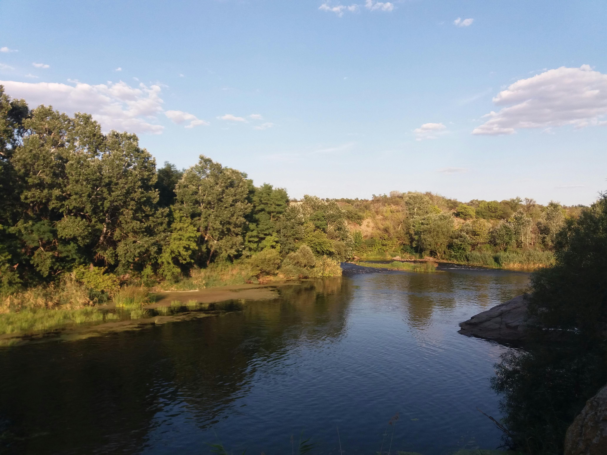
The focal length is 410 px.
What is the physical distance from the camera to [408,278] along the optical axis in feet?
200

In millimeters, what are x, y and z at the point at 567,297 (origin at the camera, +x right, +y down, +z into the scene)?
(9921, 2647, 15562)

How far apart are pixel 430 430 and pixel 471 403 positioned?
353 cm

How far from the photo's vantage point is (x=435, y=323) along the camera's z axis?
108 feet

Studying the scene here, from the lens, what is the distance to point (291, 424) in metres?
16.2

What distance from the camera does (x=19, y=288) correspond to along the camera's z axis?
31.4 metres

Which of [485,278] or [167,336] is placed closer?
[167,336]

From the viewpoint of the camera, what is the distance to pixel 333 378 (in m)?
21.3

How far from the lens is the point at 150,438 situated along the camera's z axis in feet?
49.0

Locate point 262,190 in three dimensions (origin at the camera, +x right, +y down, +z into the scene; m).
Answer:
(-6.23, -5.61, 62.59)

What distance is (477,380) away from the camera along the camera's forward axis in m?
20.7

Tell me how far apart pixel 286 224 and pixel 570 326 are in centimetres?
4866

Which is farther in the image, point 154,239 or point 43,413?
point 154,239

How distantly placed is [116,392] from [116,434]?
4023 millimetres

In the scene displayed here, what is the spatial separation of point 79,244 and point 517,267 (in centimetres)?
6619

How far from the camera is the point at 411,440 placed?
14.9m

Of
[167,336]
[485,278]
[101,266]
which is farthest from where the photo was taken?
[485,278]

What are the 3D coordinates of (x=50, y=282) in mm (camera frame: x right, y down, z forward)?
(-20766, 4556, 34031)

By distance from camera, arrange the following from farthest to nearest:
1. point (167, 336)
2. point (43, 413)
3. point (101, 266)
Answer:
point (101, 266)
point (167, 336)
point (43, 413)

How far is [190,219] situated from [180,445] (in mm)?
35580

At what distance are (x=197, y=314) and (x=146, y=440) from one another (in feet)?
67.1

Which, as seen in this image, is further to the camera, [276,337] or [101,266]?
[101,266]

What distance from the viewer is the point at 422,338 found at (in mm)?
28641
